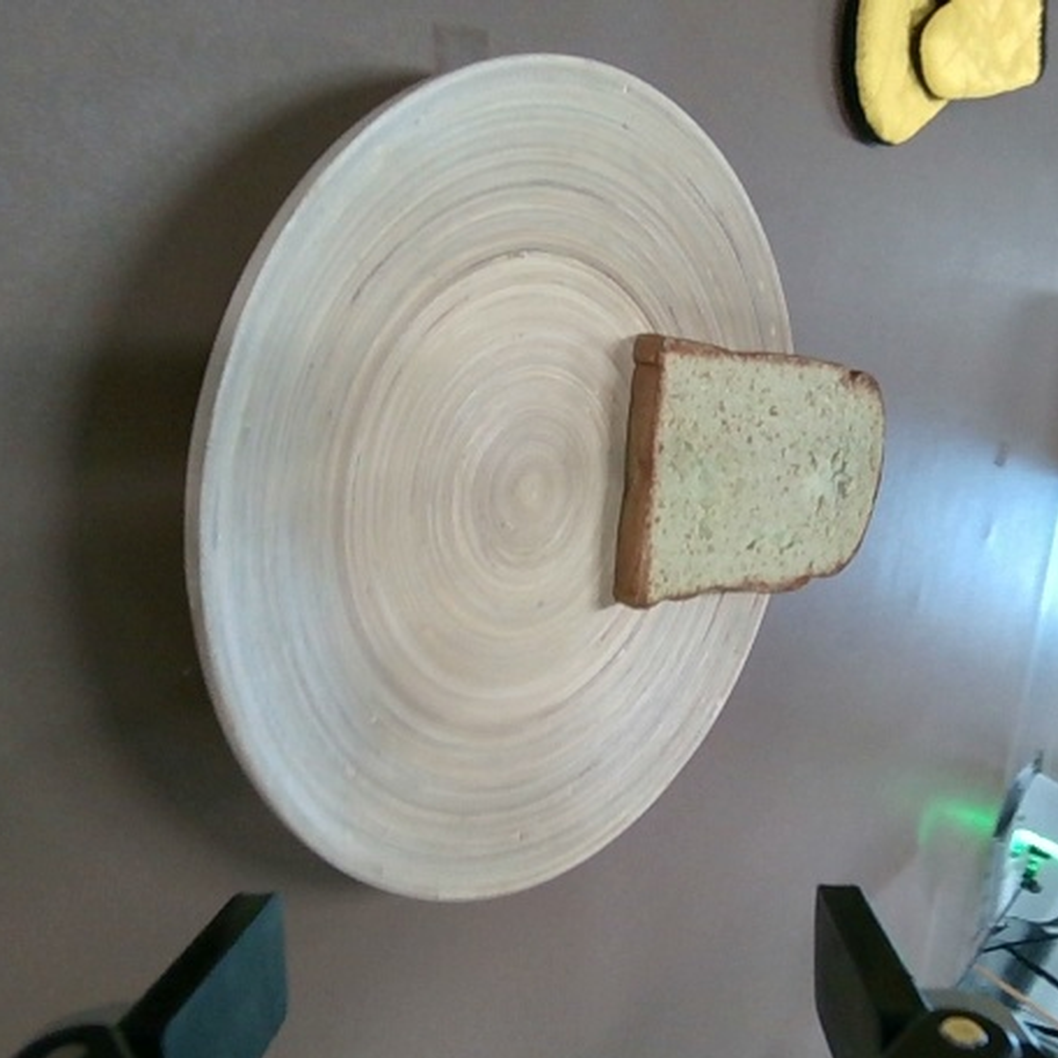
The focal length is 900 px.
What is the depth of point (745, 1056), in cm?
67.0
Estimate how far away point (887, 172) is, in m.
0.549
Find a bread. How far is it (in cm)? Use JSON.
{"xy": [755, 451], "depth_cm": 40.1}
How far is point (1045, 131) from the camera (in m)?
0.755
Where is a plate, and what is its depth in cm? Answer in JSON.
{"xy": [446, 706], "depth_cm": 33.3}
